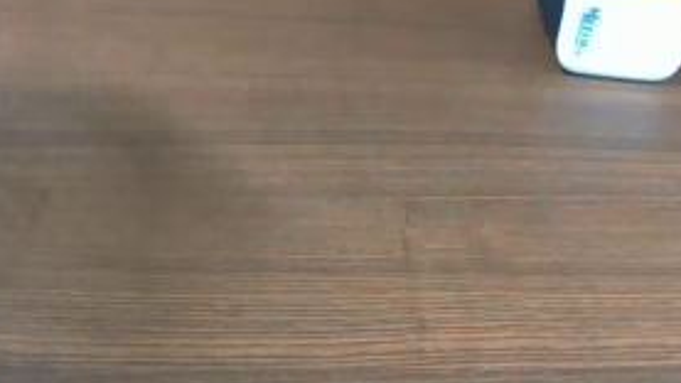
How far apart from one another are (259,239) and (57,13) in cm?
24.0

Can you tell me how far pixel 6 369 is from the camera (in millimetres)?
299

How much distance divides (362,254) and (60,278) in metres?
0.126

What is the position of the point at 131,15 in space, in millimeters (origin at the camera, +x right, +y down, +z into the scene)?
(-132, -112, 514)

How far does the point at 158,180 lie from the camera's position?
390 mm

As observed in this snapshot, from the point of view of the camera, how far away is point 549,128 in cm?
46.0

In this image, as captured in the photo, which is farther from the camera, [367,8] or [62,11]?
[367,8]

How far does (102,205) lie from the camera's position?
0.372 m

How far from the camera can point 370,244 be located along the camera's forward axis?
0.369 meters

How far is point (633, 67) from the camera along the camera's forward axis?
50.8cm

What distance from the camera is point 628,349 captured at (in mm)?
331

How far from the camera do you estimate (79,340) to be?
0.313 meters

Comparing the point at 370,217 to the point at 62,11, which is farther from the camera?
the point at 62,11

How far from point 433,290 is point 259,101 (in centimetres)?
16.4

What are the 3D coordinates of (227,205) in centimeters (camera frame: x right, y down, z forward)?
(-5.2, 0.6, 38.0)

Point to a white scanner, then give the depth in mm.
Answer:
(625, 18), 486 mm

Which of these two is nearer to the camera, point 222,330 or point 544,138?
point 222,330
